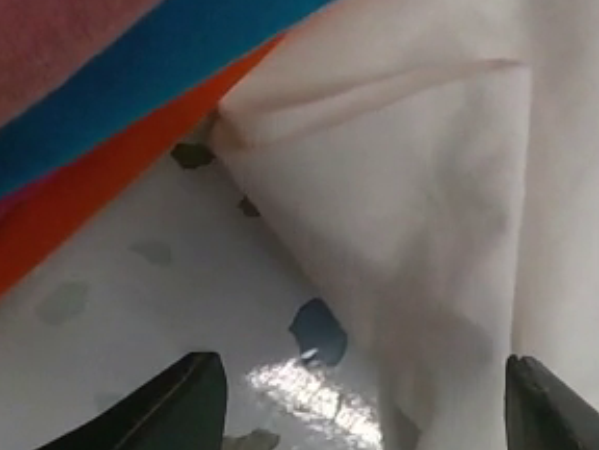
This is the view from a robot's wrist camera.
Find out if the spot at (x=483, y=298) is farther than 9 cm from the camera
yes
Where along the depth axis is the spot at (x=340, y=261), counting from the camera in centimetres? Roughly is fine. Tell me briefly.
17 cm from the camera.
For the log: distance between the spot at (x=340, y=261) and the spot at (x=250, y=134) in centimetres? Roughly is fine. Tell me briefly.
Around 3 cm, point to point.
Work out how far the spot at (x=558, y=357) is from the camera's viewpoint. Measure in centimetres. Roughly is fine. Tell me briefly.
18 cm from the camera.
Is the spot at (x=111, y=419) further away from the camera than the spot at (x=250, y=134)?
no
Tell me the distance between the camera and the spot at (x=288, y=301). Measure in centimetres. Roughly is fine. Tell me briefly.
17 cm, roughly.
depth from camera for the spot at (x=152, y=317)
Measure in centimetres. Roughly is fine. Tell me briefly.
About 17 cm from the camera.
